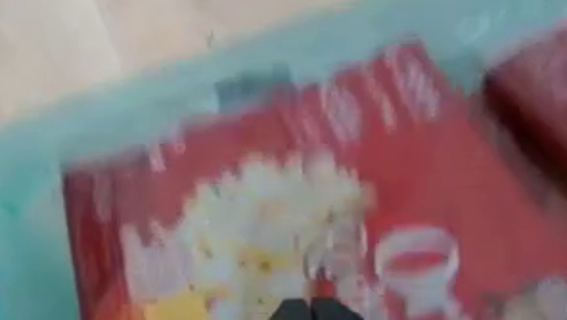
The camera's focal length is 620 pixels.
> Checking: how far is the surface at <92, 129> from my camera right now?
approximately 16.1 cm
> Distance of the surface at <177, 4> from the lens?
approximately 27.7 cm
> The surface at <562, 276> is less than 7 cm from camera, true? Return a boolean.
false
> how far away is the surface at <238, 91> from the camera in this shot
approximately 16.2 cm
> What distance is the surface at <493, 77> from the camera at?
approximately 16.3 cm
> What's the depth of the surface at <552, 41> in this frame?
approximately 16.7 cm
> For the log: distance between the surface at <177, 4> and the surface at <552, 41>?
approximately 16.5 cm
